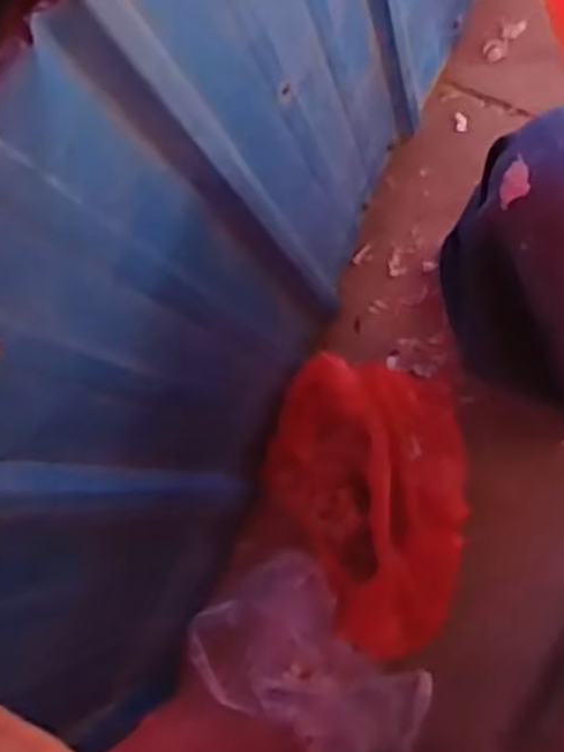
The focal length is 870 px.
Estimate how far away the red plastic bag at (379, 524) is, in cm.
92.1
